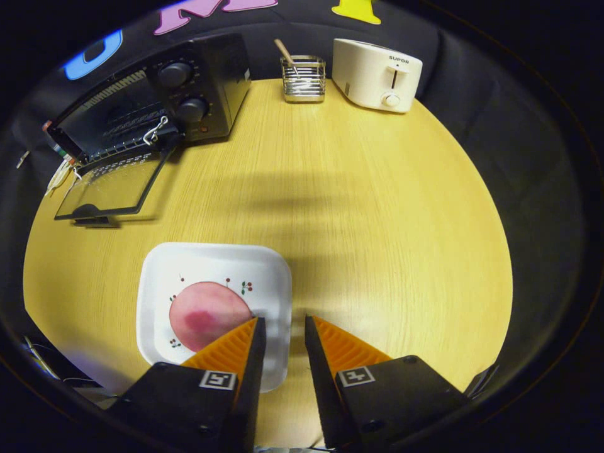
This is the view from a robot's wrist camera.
How far does the camera sit from the black toaster oven located at x=171, y=95?
a. 5.8 inches b. 18.5 inches c. 12.6 inches d. 8.6 inches
Answer: a.
Please compare the white square plate located at x=214, y=264 and point x=368, y=106 and say which is nearer to the camera.
a. the white square plate located at x=214, y=264 b. point x=368, y=106
Answer: a.
What's the z-distance of point x=359, y=88 from the camera?
a. 10.4 inches b. 22.9 inches
Answer: a.
What is the depth value of point x=148, y=327?
a. 24.9 inches b. 11.4 inches c. 5.3 inches d. 2.4 inches
Answer: c.
What's the z-distance of point x=335, y=299 from the camera?
a. 1.6 inches b. 6.7 inches c. 3.3 inches
Answer: b.
Is it point x=367, y=106 or point x=404, y=182 that's closer to the camera?
a. point x=367, y=106 b. point x=404, y=182
Answer: b.
distance from camera to point x=218, y=216?
a. 12.9 inches b. 8.1 inches
Answer: b.
